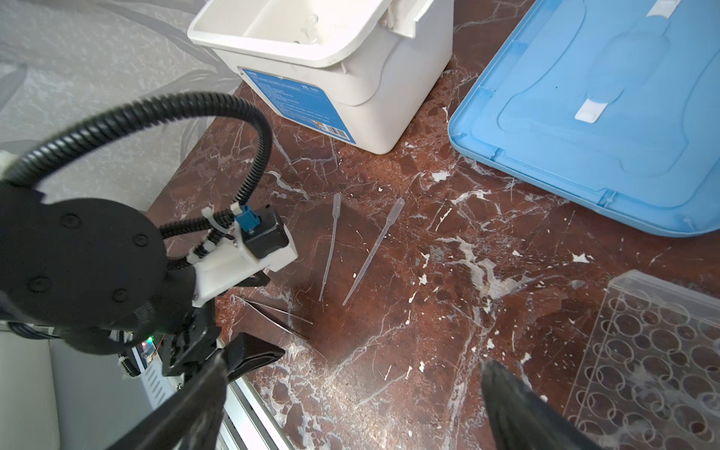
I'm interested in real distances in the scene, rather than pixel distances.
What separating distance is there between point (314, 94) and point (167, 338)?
0.28 meters

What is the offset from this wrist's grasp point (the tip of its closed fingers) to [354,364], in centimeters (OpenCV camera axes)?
(0.5, 9.2, 18.6)

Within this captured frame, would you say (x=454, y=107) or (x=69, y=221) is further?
(x=454, y=107)

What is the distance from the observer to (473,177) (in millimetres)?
301

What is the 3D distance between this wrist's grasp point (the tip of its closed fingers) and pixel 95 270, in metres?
0.13

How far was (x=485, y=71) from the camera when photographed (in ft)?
1.07

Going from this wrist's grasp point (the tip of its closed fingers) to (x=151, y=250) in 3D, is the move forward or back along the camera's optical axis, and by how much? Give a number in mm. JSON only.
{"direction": "forward", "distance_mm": 47}

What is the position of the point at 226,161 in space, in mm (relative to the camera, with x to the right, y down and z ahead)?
(-253, -125, 518)

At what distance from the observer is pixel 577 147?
0.861 feet

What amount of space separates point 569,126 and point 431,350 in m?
0.27

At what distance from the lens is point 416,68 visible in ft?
1.00

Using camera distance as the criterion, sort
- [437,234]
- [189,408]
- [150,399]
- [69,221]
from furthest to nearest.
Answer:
[150,399]
[437,234]
[69,221]
[189,408]

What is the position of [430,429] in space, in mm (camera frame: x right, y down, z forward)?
(73, 175, 233)

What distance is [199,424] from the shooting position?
0.259 feet

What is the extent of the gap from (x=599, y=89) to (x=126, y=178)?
33.05 inches

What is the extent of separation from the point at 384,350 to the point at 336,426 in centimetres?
8.7

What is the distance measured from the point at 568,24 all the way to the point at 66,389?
948 millimetres

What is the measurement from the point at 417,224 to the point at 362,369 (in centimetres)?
16.7

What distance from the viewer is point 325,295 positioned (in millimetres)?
324

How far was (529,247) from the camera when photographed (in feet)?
0.83

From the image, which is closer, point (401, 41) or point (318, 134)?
point (401, 41)

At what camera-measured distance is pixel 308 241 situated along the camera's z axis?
365mm

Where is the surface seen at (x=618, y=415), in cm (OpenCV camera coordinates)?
(20.1, 13.2, 19.0)

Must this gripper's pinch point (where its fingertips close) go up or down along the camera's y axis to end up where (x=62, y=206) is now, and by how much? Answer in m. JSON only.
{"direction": "up", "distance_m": 0.060}

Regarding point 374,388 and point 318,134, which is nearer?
point 374,388

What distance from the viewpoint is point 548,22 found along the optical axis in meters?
0.33

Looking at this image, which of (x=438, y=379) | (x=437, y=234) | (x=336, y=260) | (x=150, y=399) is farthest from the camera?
(x=150, y=399)
